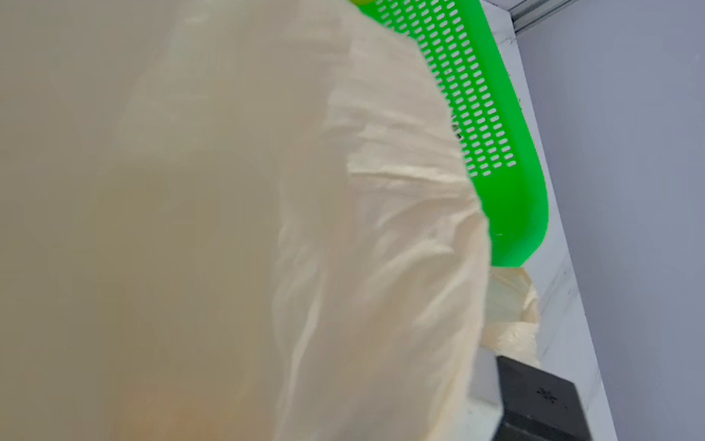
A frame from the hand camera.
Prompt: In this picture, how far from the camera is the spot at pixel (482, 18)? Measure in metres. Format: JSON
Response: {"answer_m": 0.510}

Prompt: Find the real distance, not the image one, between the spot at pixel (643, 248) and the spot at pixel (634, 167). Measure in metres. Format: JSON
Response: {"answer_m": 0.105}

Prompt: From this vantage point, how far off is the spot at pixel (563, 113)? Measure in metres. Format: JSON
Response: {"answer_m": 0.838}

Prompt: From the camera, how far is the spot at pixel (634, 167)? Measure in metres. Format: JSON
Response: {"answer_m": 0.780}

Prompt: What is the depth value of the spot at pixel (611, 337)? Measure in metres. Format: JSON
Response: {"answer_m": 0.800}

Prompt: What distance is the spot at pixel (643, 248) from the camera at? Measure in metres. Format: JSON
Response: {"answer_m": 0.775}

